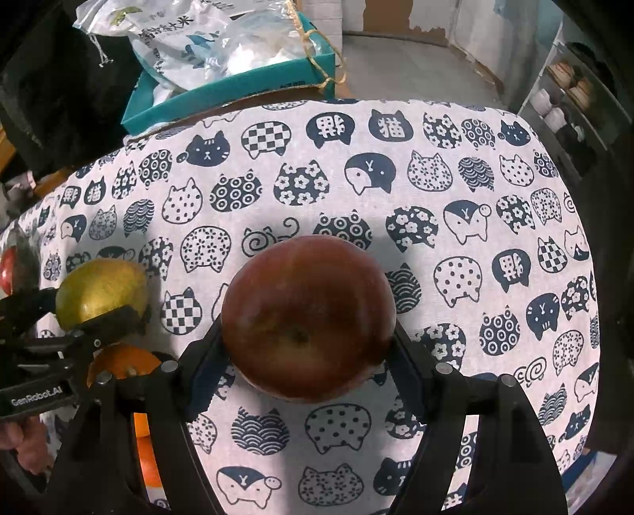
> Give me the depth of the orange at 123,361. (Unit: mm) Just the number.
106
> Where along the depth axis is the yellow-green fruit at 98,289, counting from the camera in mm? Just the number.
109
> Can you see whether the spot at pixel 469,229 or the dark red apple at 309,316 is farther from the camera?
spot at pixel 469,229
